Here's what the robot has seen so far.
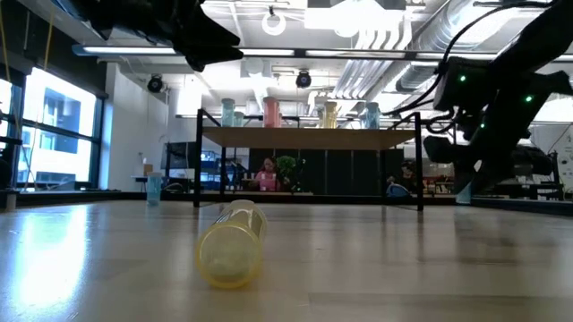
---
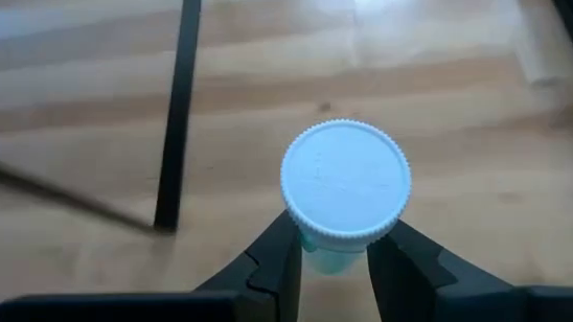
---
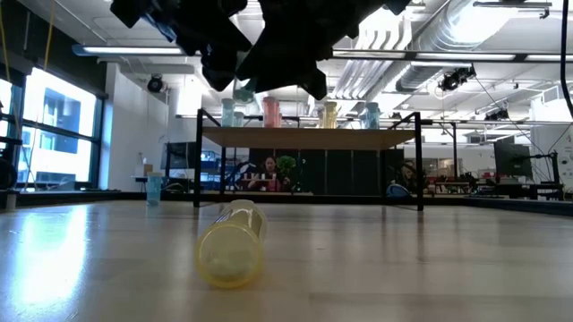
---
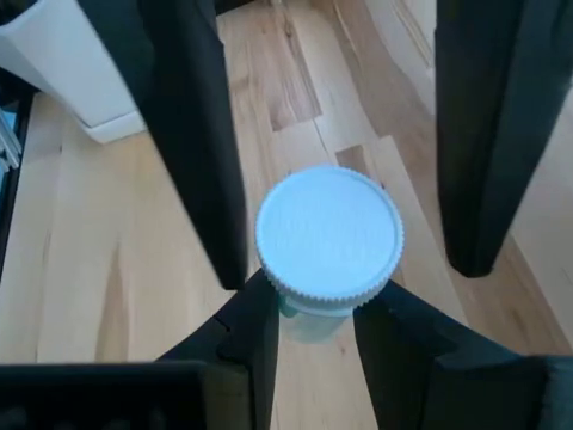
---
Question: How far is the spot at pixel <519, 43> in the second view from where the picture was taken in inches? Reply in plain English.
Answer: Looks like 6.5 inches.

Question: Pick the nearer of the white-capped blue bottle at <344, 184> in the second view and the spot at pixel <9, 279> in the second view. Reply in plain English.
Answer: The closer one is the white-capped blue bottle at <344, 184> in the second view.

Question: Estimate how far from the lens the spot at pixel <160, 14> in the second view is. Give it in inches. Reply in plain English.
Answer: Looks like 8.4 inches.

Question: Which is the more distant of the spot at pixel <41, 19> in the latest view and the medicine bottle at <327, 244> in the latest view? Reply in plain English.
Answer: The spot at pixel <41, 19> in the latest view is the more distant one.

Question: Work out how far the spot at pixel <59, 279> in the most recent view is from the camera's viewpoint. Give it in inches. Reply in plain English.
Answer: That's 12.6 inches.

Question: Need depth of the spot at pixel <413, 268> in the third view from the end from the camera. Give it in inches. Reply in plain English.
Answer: The camera is 2.6 inches from the spot at pixel <413, 268> in the third view from the end.

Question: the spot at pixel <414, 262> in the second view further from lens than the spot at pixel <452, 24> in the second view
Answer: no

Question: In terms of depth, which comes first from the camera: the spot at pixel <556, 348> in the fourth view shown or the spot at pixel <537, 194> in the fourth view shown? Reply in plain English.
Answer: Looks like the spot at pixel <556, 348> in the fourth view shown.

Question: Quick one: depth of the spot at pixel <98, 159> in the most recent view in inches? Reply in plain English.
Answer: I'd estimate 14.5 inches.

